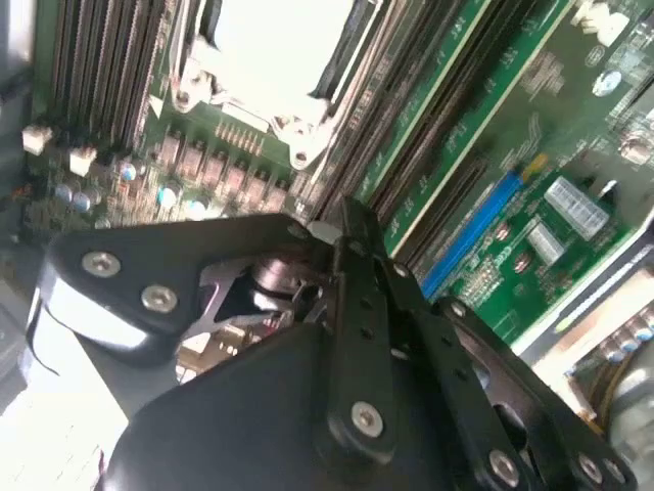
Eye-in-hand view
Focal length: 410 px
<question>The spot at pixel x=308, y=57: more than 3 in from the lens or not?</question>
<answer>yes</answer>
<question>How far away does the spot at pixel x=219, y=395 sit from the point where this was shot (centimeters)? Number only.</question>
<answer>6.6</answer>
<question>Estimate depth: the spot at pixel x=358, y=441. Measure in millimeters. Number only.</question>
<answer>61</answer>
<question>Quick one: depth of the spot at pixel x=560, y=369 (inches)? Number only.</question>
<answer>8.5</answer>
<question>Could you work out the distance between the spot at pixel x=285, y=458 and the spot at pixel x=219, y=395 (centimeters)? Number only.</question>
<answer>1.5</answer>
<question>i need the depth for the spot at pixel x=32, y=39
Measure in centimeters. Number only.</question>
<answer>16.6</answer>
